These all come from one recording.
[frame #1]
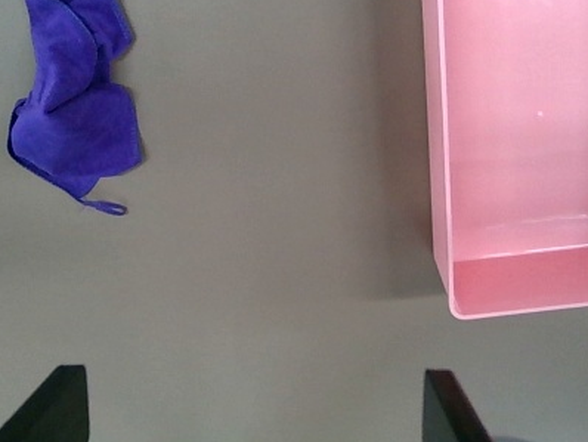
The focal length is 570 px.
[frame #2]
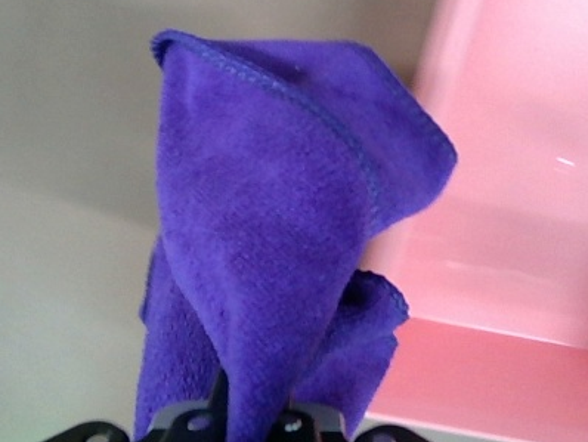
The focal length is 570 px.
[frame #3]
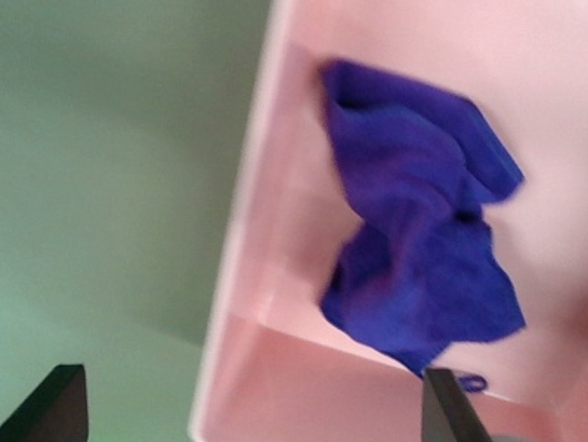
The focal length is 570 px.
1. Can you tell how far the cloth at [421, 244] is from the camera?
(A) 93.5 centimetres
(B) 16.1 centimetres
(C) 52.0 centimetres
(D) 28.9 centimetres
D
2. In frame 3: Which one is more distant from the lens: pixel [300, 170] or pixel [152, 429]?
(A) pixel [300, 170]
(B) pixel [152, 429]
B
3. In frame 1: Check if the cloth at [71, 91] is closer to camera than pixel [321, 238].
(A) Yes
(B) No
A
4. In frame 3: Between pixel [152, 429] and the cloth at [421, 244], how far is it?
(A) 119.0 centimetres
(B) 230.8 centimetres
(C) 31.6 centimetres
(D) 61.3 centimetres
C
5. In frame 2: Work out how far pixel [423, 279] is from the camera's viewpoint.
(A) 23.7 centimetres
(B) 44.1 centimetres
B
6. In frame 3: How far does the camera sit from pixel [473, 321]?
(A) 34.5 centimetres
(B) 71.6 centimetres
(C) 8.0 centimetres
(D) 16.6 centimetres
A
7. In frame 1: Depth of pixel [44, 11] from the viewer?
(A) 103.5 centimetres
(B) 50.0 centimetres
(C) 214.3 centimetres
B
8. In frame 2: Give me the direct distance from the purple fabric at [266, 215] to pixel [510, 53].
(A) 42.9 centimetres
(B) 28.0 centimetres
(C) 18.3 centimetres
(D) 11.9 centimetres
B
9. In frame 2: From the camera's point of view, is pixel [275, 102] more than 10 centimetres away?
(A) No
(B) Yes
B
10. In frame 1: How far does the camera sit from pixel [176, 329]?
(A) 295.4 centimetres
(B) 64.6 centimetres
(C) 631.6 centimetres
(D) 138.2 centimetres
B
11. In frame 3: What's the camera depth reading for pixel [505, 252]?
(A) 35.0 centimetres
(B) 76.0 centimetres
A
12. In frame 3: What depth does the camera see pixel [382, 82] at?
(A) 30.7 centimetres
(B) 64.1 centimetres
A
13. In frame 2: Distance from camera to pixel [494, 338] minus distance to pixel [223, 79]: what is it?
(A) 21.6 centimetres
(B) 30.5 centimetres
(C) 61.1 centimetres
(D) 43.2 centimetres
B
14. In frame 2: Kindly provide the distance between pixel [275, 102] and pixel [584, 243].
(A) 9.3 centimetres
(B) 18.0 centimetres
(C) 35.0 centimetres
C
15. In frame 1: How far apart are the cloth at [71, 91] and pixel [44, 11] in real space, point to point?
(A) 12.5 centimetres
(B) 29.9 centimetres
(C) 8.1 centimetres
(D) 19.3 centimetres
C
